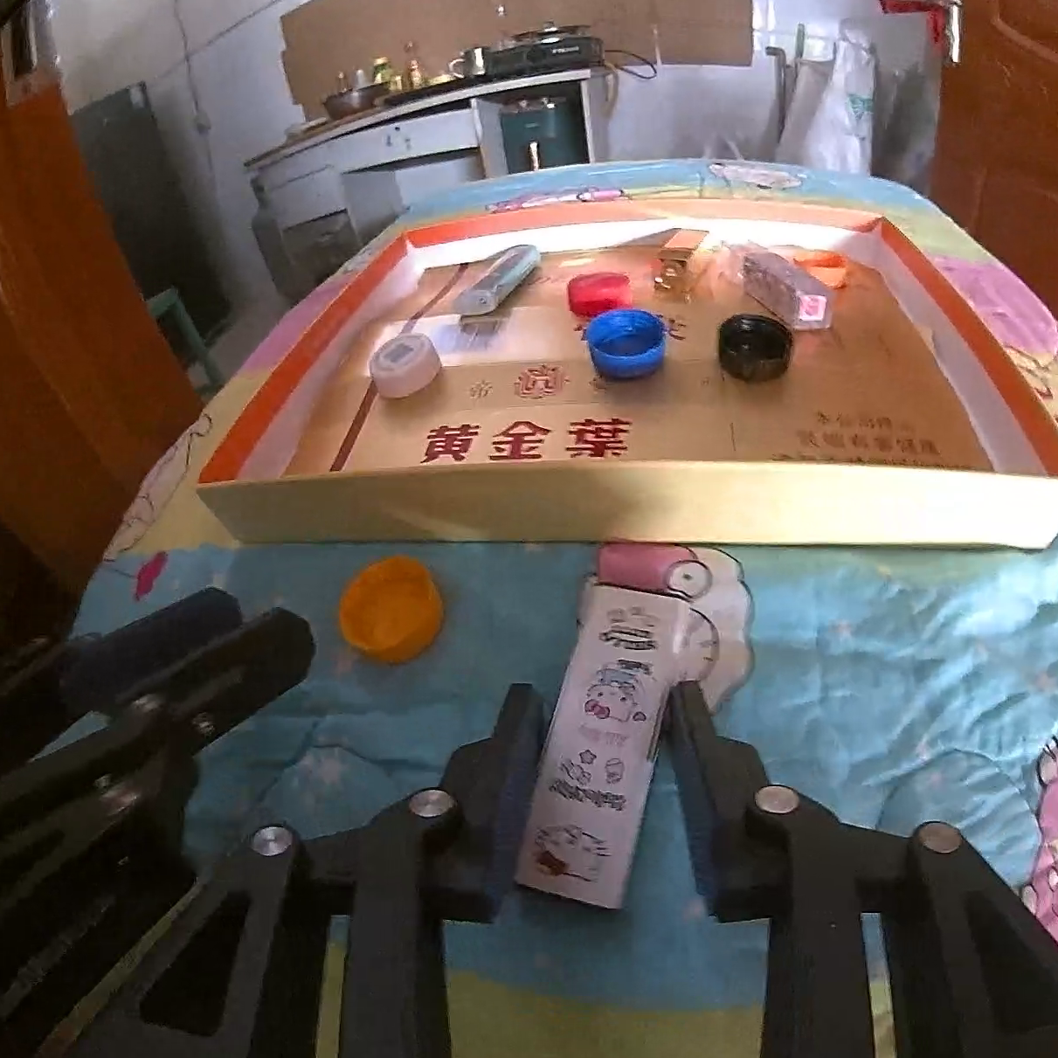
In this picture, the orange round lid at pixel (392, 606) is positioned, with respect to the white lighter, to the left.
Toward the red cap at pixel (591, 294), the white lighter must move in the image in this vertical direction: up.
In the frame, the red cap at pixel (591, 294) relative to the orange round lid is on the right.
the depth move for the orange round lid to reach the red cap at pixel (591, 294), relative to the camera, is farther
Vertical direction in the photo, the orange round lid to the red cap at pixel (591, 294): up.
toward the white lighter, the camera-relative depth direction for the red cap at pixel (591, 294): closer
